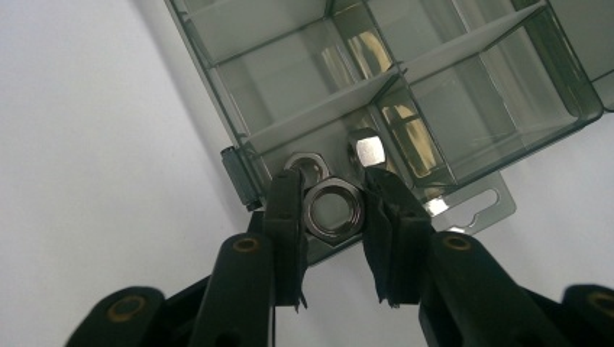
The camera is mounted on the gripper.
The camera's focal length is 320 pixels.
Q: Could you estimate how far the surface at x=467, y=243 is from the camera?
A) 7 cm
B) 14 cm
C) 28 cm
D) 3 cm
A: A)
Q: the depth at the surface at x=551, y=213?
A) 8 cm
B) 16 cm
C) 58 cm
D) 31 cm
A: B)
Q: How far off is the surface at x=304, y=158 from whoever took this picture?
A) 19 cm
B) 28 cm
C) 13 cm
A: C)
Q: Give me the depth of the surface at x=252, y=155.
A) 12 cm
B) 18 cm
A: A)
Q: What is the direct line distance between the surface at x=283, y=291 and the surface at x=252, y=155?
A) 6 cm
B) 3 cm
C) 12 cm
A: A)
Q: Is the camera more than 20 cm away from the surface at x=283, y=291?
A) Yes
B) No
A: B)
